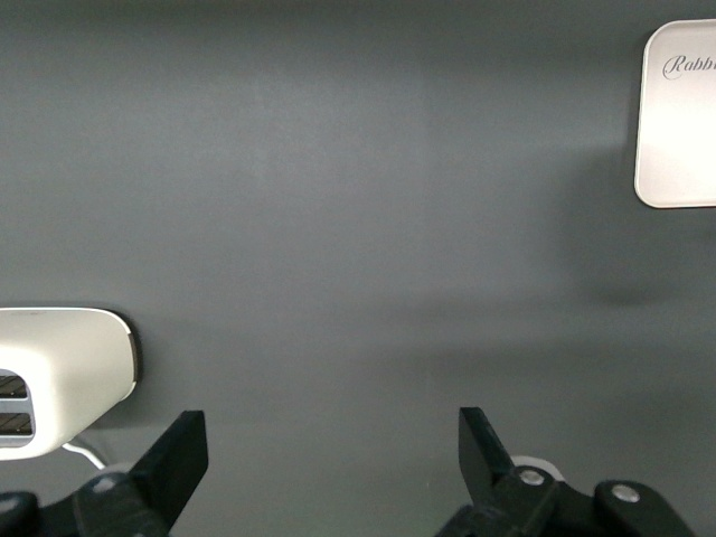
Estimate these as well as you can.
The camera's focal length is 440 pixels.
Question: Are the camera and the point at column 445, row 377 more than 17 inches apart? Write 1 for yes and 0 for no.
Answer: 1

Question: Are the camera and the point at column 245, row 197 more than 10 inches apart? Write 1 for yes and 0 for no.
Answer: 1

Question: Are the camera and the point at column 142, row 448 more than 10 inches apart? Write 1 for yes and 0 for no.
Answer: 1

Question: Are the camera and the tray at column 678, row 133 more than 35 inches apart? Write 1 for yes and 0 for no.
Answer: 0

